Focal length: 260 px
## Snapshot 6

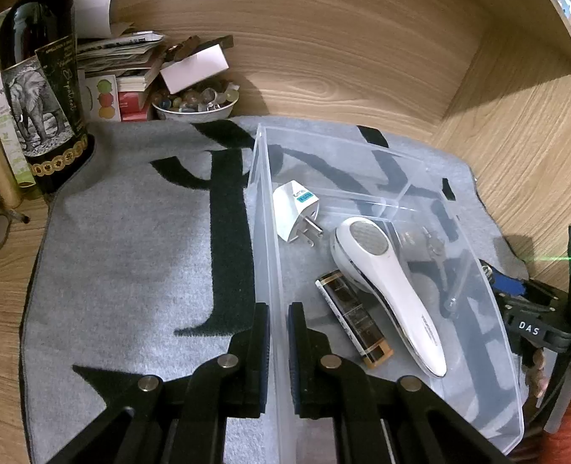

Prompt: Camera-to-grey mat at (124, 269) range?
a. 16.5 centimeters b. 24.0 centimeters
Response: a

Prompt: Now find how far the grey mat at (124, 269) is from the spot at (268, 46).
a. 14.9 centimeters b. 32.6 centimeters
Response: b

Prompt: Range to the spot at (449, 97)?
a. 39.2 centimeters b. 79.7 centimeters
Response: a

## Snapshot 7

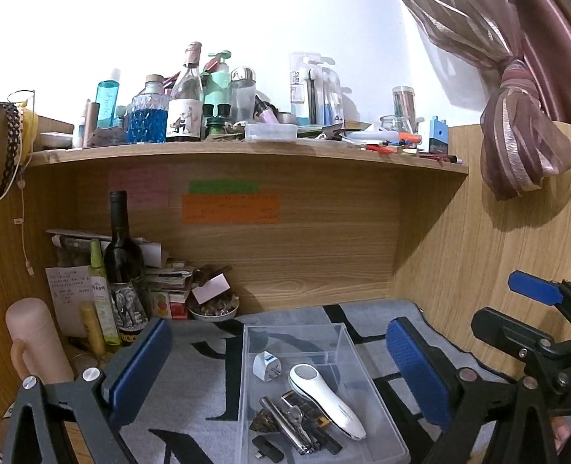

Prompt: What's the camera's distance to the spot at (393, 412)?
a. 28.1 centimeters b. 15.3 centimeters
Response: a

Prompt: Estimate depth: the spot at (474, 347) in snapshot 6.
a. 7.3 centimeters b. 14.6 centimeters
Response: b

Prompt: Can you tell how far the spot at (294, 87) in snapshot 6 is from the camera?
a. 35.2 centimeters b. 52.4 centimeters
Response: a

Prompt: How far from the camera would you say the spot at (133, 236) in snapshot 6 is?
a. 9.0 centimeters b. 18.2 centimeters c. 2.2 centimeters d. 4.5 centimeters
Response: b

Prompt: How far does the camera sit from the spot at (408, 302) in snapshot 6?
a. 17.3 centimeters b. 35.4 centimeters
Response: a

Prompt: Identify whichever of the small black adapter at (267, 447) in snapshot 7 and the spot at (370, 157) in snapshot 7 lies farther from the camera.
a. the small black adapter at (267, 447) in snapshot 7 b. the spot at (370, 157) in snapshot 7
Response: b

